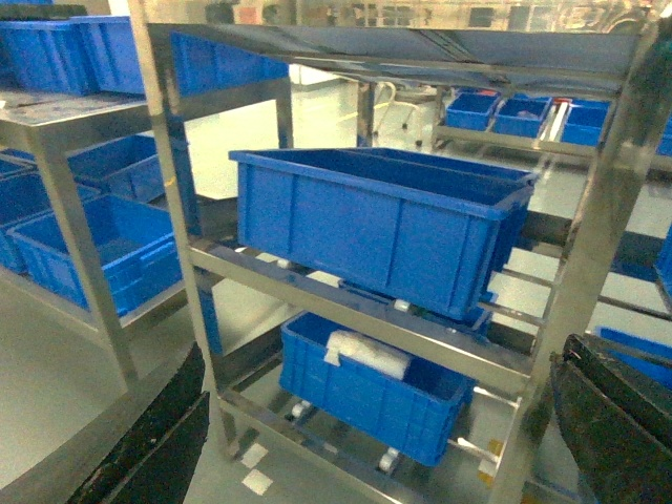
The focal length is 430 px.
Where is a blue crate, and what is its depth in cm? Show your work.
Location: (410, 414)
Endpoints: (284, 345), (453, 424)
Size in the image = sqrt((453 - 284)**2 + (424 - 345)**2) = 187 px
Actual size ~ 40.2 cm
Distance = focal length * actual size / size in the image = 430 * 40.2 / 187 = 92.4 cm
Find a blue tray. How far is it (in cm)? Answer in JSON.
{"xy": [406, 230], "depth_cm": 60.6}
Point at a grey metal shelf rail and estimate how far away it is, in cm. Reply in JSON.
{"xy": [612, 191], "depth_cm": 38.5}
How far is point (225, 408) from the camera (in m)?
1.001
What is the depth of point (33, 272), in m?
1.183
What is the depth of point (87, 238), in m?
0.885
